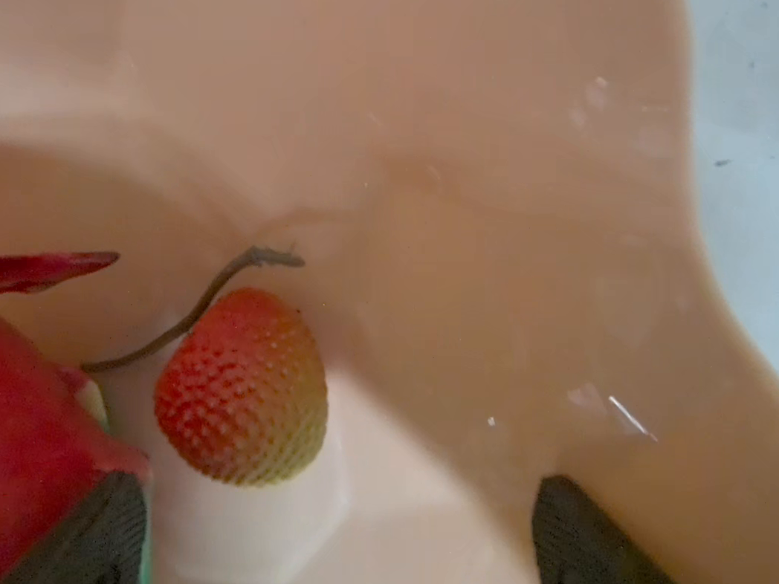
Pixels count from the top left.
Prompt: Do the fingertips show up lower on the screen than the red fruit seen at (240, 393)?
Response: yes

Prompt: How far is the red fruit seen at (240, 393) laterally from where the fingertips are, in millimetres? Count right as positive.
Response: -21

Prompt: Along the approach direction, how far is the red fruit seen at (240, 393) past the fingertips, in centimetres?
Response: 1.7

